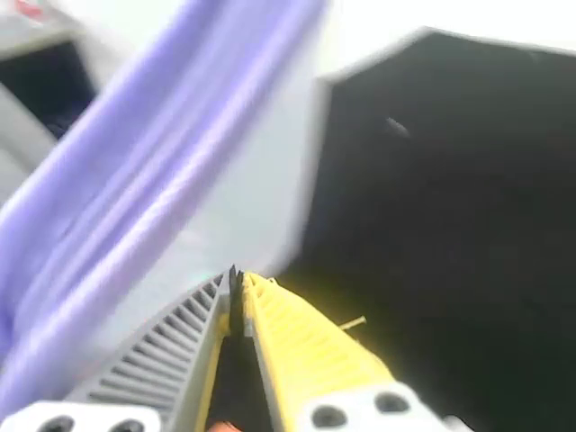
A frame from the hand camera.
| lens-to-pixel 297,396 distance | 3 inches |
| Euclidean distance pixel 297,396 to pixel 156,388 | 1 inch |
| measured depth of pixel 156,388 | 3 inches |
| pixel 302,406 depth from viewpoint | 3 inches |
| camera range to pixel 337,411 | 3 inches |
